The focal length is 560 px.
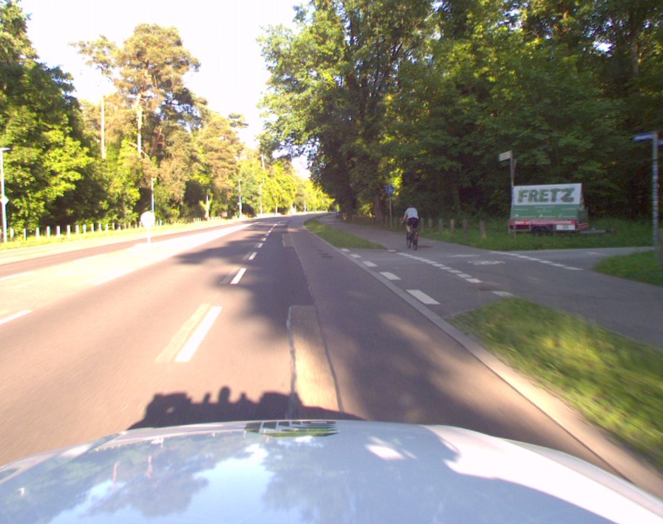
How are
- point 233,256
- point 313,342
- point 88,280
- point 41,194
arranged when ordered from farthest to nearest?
1. point 41,194
2. point 233,256
3. point 88,280
4. point 313,342

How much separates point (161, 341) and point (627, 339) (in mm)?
5315

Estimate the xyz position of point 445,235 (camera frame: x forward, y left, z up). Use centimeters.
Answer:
(2519, -486, 124)

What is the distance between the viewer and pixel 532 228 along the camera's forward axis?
878 inches

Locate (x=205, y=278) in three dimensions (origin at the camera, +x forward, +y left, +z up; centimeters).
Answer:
(1265, 294, -36)

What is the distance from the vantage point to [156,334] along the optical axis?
703 cm

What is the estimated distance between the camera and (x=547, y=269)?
13582 mm

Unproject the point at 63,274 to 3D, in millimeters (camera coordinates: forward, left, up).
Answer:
(13667, 6855, -321)

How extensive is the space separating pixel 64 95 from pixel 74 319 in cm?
4119

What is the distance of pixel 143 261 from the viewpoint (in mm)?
17692

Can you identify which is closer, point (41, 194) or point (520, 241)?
point (520, 241)

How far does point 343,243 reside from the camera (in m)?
25.0

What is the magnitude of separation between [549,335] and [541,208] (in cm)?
1692

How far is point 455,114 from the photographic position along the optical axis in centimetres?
2965

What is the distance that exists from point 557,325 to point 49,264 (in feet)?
50.8

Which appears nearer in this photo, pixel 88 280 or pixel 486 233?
pixel 88 280

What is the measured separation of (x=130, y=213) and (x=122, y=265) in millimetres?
38543

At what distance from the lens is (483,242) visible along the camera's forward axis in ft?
68.0

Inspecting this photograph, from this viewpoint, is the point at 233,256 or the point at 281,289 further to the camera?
the point at 233,256

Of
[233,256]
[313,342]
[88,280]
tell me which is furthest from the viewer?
[233,256]

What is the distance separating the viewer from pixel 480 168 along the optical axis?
30409 mm

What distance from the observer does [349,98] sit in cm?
4050

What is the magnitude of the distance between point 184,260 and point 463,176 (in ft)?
59.1
